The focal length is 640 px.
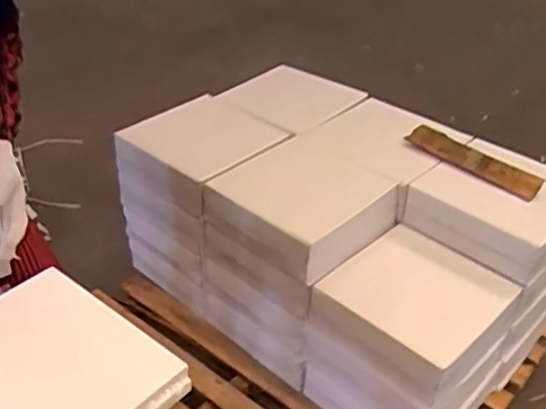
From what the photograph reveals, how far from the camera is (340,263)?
4.515 ft

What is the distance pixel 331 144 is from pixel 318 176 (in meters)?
0.09

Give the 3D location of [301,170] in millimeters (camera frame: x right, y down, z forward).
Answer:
(74, -87, 1638)

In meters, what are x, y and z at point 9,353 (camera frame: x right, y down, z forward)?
(-0.364, 0.206, 0.897)

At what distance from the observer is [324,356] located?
54.04 inches

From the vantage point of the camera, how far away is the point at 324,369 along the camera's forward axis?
1388mm

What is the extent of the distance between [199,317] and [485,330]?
724 millimetres

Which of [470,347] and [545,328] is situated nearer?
[470,347]

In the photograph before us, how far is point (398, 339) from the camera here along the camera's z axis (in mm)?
1215

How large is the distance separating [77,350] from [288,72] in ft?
3.99

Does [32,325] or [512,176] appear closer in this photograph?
[32,325]

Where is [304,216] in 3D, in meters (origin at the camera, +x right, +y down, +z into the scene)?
(0.081, 0.032, 1.663)

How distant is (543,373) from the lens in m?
1.68

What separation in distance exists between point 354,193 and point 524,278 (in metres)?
0.52

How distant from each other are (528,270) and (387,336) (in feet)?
1.24

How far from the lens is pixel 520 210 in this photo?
1452 mm

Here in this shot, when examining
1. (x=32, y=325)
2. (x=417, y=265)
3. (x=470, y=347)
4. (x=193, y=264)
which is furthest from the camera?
(x=193, y=264)

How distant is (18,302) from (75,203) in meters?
1.36

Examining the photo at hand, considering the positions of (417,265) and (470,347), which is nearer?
(470,347)

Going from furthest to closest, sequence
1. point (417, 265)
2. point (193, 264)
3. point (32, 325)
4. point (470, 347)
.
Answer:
point (193, 264)
point (417, 265)
point (470, 347)
point (32, 325)

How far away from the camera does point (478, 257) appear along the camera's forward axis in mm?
1425

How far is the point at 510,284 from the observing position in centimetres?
132.8

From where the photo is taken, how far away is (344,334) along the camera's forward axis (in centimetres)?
130.5
